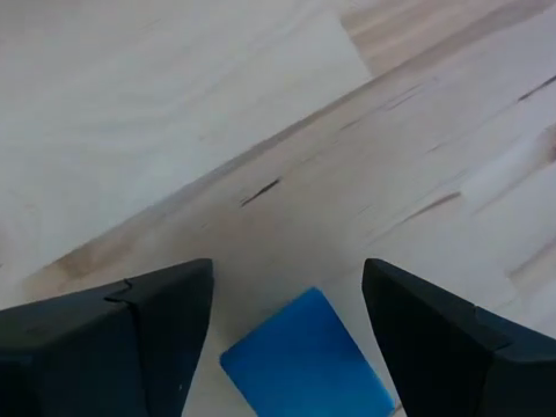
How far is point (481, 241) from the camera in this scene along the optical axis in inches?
4.90

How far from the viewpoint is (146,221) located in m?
0.106

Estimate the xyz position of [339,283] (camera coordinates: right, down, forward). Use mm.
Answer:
(19, 23, 115)

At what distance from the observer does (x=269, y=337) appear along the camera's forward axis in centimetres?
9.9

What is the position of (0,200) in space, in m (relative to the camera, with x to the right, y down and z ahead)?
(-0.078, -0.002, 0.099)

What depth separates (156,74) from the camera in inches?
4.29

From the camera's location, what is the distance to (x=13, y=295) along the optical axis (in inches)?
3.86

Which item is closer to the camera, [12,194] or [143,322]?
[143,322]

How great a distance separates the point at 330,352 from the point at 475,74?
101 millimetres

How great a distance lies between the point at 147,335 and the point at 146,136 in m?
0.064

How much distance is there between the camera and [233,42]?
114 millimetres

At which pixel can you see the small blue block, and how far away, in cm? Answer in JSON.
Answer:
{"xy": [307, 355], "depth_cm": 10.0}

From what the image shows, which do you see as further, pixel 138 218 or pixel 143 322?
pixel 138 218

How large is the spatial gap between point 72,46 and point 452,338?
12.1 cm

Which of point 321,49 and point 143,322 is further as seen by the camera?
point 321,49

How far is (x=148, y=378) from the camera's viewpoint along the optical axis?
6.3 cm

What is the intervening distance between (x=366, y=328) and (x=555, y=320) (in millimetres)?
64

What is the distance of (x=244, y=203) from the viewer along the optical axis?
112mm
